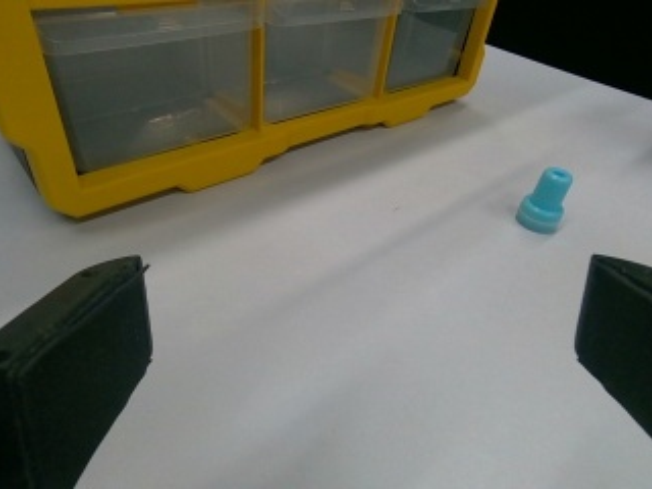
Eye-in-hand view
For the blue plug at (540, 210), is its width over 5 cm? Nope.
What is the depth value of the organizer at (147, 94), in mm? About 241 mm.
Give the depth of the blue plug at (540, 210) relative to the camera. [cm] About 28 cm.
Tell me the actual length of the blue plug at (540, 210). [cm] About 4 cm.
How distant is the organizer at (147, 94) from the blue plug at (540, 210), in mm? About 245 mm.
